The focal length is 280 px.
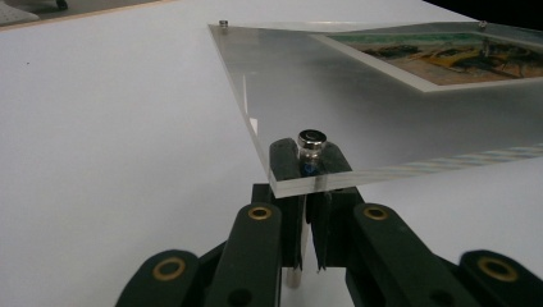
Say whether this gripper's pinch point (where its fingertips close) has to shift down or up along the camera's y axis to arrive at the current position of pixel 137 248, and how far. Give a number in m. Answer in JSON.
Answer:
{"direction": "down", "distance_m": 0.033}

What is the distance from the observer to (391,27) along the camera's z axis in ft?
1.011

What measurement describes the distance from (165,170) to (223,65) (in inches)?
4.25

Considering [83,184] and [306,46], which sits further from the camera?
[306,46]

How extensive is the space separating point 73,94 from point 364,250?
0.669 ft

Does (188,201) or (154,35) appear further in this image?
(154,35)

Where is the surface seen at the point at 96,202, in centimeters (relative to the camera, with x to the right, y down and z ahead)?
(-8.3, 2.3, 13.1)

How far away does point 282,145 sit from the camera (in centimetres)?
8.5

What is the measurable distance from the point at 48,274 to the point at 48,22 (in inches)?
9.63

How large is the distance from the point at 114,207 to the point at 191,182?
0.037 meters

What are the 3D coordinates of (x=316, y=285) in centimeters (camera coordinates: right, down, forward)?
(1.9, 5.5, 11.4)

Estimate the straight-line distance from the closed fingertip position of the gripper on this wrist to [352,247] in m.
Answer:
0.045

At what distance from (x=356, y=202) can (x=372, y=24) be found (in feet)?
0.965

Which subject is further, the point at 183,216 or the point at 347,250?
the point at 183,216

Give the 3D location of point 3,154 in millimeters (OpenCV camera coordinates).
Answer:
(-141, 0, 145)

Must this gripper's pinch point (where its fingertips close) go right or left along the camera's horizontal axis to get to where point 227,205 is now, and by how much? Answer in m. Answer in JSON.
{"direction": "left", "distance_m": 0.031}

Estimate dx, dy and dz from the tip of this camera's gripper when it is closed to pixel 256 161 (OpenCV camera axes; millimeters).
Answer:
(-18, -3, 44)

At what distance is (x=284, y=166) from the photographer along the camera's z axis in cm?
7.8

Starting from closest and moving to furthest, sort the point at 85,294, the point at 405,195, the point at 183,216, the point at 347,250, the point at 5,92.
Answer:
1. the point at 347,250
2. the point at 85,294
3. the point at 183,216
4. the point at 405,195
5. the point at 5,92

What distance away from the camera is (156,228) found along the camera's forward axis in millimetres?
125

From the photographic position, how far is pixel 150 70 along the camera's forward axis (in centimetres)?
20.9

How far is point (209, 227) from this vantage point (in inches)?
5.03

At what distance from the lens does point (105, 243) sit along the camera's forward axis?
0.118m

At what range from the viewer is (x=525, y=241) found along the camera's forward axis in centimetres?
13.7

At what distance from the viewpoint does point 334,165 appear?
79mm

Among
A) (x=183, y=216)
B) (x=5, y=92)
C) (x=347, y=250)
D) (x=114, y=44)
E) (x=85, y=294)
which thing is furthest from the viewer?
(x=114, y=44)

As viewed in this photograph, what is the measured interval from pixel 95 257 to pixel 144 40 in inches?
7.61
